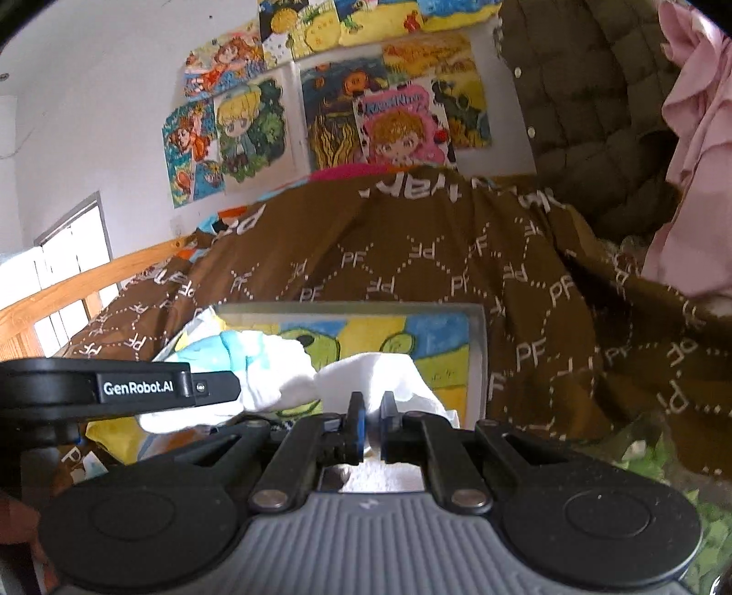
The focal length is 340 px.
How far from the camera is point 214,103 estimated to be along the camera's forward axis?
2.863 ft

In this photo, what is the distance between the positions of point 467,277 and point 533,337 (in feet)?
0.363

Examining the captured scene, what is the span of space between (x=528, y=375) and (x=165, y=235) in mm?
1273

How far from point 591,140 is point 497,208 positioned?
0.258 meters

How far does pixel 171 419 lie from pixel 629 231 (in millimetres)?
589

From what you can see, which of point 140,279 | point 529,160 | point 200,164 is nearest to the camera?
point 140,279

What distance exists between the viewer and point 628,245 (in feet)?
1.233

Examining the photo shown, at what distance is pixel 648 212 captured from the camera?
0.357 m

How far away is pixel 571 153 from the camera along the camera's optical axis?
18.25 inches

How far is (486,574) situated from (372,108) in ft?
3.260

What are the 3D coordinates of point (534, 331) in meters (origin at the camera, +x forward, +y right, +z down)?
(0.291, 0.153, 0.012)

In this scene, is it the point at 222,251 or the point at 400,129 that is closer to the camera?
the point at 222,251

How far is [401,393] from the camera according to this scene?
0.145 metres

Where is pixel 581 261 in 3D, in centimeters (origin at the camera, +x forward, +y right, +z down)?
(33.7, 24.6, -6.6)

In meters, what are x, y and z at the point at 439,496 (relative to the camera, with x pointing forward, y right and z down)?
(0.056, 0.013, 0.033)

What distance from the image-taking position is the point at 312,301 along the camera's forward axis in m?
0.413

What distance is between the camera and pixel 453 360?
304mm

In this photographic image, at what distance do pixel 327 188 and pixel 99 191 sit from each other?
1302 millimetres

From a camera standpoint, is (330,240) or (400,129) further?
(400,129)

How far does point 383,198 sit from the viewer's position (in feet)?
1.634

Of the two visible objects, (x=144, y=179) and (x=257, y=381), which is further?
(x=144, y=179)

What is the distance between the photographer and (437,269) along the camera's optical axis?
1.314 feet

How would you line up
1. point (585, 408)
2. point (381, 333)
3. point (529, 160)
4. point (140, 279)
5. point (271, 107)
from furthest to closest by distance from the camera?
point (271, 107), point (529, 160), point (140, 279), point (381, 333), point (585, 408)
